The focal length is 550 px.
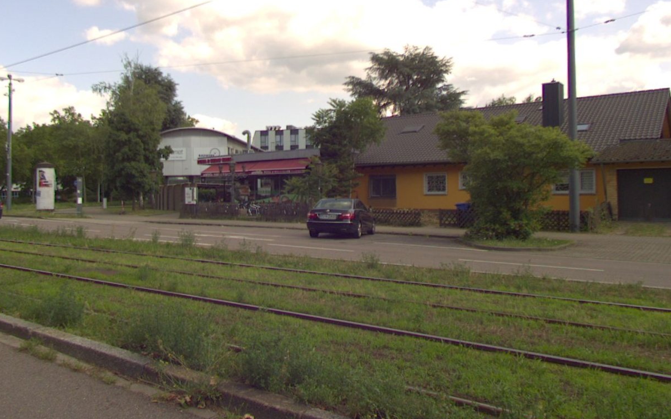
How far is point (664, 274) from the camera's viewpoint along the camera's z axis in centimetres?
1142

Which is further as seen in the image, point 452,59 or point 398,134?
point 452,59

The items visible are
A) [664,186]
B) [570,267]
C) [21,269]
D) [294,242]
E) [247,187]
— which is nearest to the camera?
[21,269]

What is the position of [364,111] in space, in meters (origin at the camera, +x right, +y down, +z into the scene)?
(1.65, -5.68, 32.99)

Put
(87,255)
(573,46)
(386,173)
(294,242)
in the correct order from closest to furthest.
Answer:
(87,255), (294,242), (573,46), (386,173)

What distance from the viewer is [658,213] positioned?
2555 centimetres

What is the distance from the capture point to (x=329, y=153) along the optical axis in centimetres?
3235

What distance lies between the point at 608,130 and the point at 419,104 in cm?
2948

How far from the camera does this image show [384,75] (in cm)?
6146

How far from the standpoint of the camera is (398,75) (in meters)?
60.7

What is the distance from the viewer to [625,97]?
35530 mm

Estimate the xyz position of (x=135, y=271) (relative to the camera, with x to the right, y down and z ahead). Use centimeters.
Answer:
(-374, 114, 1010)

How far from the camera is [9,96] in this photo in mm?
41090

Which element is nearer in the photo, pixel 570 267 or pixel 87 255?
pixel 570 267

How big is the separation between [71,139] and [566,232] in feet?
202

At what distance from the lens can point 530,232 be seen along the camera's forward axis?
60.1 feet

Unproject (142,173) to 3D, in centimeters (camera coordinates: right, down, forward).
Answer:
(-1508, -265, 4183)

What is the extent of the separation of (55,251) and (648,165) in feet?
78.3

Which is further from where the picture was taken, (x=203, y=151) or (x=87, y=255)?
(x=203, y=151)

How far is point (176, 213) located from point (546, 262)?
32.6m

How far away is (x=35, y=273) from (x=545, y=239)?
53.0 feet

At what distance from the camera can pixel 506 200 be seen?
19.2 m

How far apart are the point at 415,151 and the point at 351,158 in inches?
162
